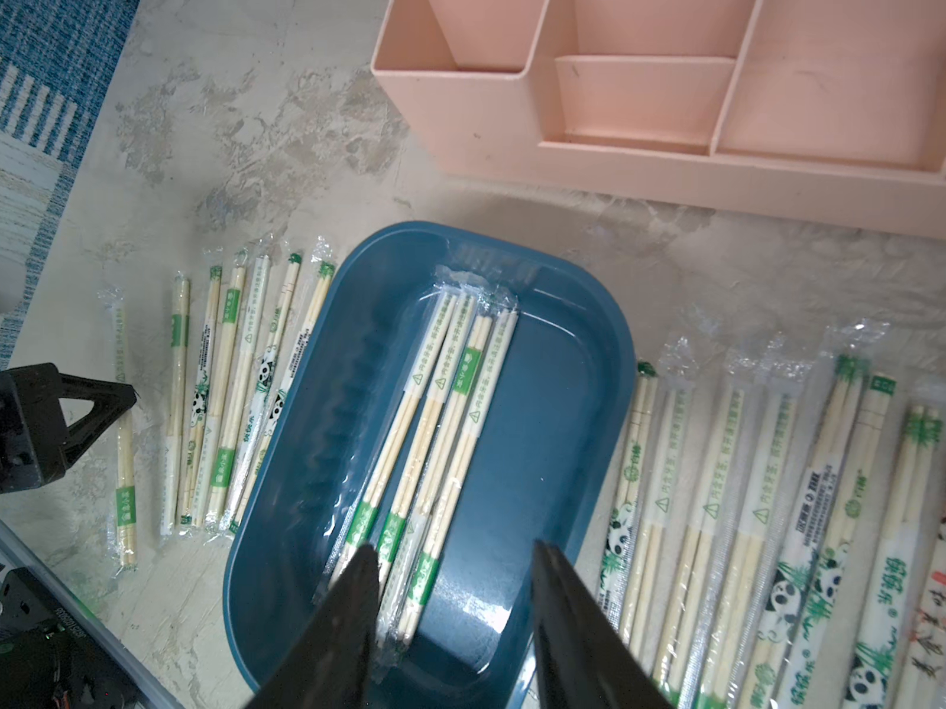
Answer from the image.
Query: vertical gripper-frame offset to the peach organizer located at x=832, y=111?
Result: 0.098 metres up
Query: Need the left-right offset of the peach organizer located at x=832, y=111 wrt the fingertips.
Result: 0.171 metres to the right
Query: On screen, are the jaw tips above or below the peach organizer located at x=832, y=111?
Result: below
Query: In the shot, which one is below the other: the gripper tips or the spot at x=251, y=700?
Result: the spot at x=251, y=700
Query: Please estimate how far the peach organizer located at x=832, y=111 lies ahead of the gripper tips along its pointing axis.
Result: 0.148 metres
